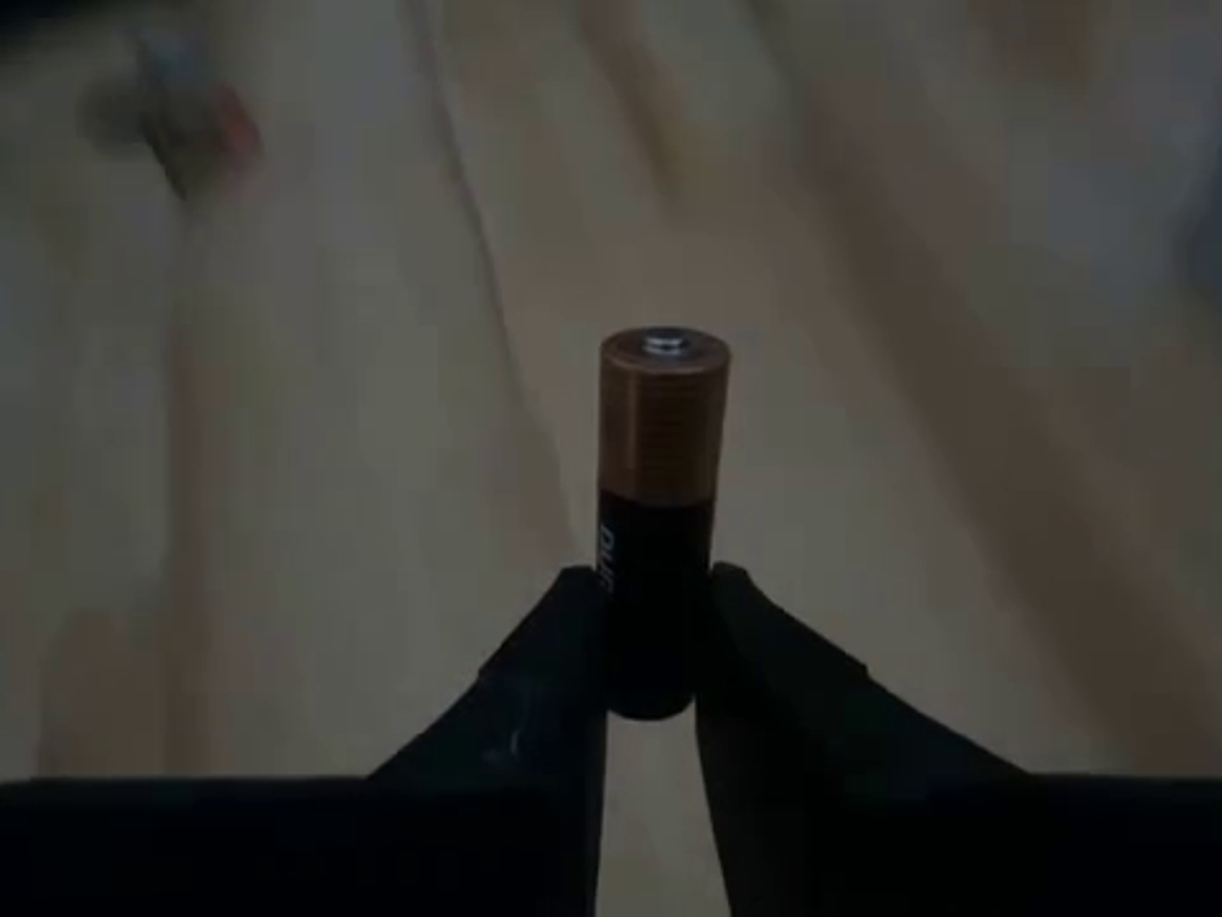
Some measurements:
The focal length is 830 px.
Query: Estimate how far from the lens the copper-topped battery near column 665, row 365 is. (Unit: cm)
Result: About 8.8 centimetres
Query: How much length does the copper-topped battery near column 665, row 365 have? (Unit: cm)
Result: About 2.0 centimetres
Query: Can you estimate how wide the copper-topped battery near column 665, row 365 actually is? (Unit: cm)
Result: About 1.3 centimetres
